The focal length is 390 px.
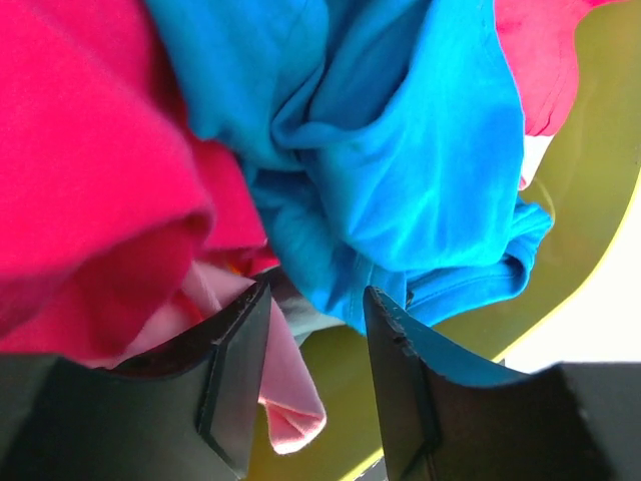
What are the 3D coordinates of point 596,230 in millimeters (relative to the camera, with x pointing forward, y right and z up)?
(274, 195, 9)

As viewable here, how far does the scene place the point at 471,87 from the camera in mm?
182

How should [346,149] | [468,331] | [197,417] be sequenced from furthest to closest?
1. [468,331]
2. [346,149]
3. [197,417]

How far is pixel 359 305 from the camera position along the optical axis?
0.539 ft

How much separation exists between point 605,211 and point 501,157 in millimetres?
151

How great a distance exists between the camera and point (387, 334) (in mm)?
103

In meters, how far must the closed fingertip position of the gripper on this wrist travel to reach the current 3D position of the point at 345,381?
0.083

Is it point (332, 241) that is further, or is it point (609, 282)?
point (609, 282)

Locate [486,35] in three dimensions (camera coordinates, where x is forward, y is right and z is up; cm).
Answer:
(18.8, 8.0, 10.2)

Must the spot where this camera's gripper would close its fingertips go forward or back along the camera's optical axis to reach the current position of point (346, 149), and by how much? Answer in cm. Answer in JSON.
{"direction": "back", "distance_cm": 4.0}

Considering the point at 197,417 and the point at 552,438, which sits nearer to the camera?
the point at 552,438

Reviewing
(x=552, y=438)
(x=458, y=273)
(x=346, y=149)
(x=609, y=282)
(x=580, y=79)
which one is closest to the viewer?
(x=552, y=438)

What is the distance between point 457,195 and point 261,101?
0.101 m

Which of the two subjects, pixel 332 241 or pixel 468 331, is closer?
pixel 332 241

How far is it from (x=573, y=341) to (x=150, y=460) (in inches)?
23.46

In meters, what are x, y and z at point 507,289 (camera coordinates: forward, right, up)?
(0.212, 0.101, -0.025)

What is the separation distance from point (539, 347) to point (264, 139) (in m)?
0.606

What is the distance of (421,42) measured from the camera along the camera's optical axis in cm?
10.1

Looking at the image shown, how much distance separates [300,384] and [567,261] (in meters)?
0.229

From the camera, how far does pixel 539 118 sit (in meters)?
0.244

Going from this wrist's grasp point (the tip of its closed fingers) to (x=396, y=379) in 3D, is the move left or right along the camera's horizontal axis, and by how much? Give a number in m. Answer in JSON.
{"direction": "right", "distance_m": 0.019}

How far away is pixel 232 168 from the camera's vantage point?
10.7cm

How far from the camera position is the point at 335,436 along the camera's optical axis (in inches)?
7.25

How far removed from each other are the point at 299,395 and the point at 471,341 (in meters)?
0.134

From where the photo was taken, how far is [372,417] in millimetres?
191

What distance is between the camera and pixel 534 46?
0.214m

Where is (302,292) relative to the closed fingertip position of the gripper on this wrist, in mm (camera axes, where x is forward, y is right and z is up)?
(18, -6, -1)
